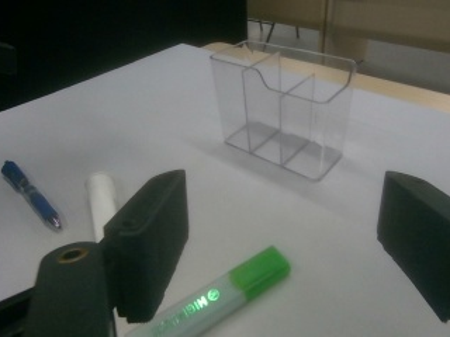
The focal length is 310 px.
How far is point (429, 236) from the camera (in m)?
0.077
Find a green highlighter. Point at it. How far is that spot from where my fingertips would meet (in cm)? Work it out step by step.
Where the fingertips would meet: pixel (279, 186), depth ≈ 11.2 cm
Green highlighter: pixel (186, 319), depth ≈ 19.0 cm
Ahead = object depth − fingertip depth = 19.0 − 11.2 = 7.8 cm
Right of the fingertips ≈ -5.2 cm
Down from the fingertips ≈ 8.8 cm
Distance = √(ahead² + right² + down²) = √(7.8² + (-5.2)² + 8.8²) = 12.9 cm
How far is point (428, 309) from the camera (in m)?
0.199
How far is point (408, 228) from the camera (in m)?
0.085
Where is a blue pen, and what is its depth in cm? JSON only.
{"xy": [14, 176], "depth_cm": 32.0}
